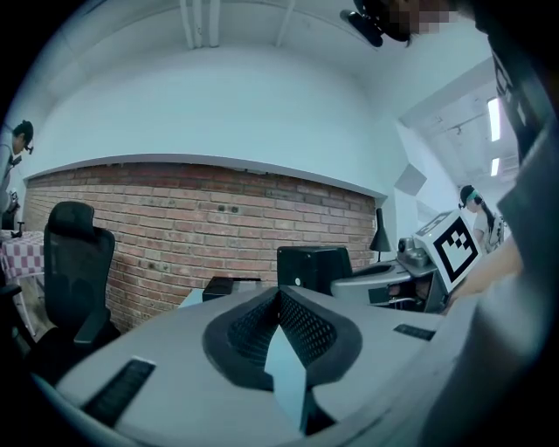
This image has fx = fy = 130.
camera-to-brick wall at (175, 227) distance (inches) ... 22.5
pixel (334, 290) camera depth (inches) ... 6.1
